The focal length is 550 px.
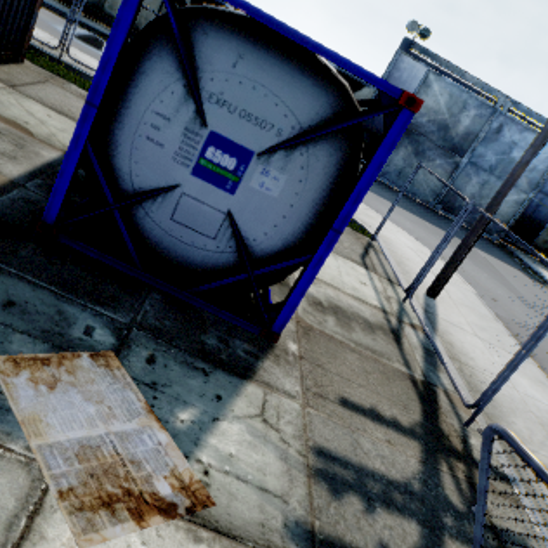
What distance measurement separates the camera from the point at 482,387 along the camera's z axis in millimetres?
8709

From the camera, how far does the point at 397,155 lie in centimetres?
2896

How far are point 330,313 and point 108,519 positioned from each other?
17.5ft

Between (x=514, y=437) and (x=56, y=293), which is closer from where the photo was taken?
(x=514, y=437)

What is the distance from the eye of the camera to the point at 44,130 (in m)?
8.93

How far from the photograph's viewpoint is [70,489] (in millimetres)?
3321

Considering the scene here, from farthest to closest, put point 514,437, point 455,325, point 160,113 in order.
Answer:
point 455,325 → point 160,113 → point 514,437

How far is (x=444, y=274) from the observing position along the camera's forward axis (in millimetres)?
11765

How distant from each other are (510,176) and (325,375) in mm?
6859

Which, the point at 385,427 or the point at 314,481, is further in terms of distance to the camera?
the point at 385,427

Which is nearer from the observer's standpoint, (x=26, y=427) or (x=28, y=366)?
(x=26, y=427)

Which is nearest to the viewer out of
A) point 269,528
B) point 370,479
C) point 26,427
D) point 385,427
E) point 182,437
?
point 26,427

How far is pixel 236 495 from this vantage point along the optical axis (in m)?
4.01

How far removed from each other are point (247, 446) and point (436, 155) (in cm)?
2690

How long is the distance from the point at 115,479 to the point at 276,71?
4.00 meters

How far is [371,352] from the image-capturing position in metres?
7.68

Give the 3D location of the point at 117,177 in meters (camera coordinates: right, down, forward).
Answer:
(-1.68, -1.02, 5.87)

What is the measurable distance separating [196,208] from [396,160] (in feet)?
81.2

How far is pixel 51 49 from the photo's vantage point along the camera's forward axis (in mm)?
14778

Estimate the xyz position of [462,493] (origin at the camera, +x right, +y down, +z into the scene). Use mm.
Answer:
(1887, 2216, 5642)

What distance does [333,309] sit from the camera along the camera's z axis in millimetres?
8420

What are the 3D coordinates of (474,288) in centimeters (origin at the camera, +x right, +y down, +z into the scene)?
(575, 44, 1634)

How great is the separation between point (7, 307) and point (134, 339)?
1.13 m
